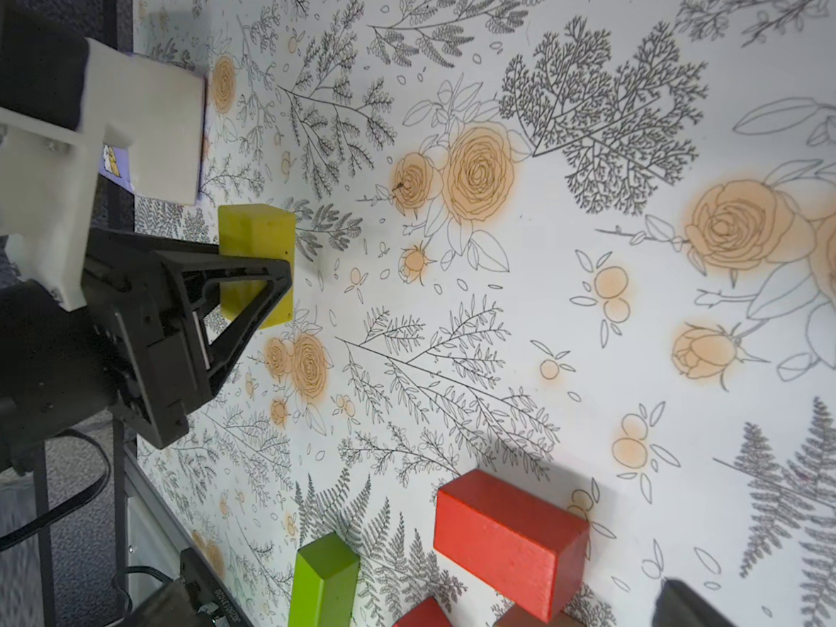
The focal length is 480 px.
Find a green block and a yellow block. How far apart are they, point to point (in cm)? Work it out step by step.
Green block: at (326, 561), depth ≈ 30.1 cm
Yellow block: at (255, 224), depth ≈ 24.5 cm
Difference across the image ≈ 18.8 cm
Depth difference = 30.1 - 24.5 = 5.6 cm
Distance = √(difference across the image² + depth difference²) = √(18.8² + 5.6²) = 19.6 cm
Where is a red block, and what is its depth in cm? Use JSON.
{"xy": [515, 540], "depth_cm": 18.8}
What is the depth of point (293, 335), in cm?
33.1
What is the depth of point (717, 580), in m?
0.167
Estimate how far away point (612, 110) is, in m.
0.176
